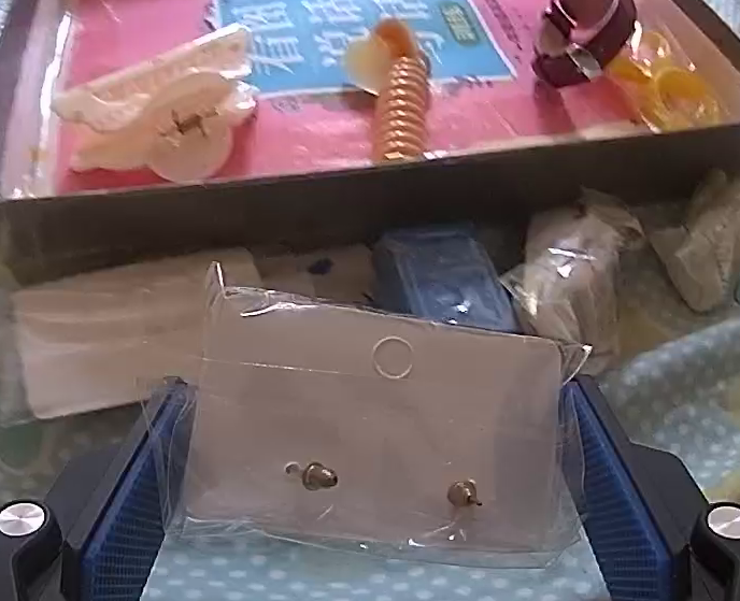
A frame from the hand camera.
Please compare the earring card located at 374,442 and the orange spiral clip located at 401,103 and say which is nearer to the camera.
The earring card.
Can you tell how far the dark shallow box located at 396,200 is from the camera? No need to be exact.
Estimated at 19 cm.
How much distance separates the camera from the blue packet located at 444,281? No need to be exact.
Roughly 18 cm from the viewpoint.
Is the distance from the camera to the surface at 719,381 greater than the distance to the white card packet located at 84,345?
Yes
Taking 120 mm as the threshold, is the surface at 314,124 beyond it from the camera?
Yes
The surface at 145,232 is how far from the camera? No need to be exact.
Close to 18 cm.
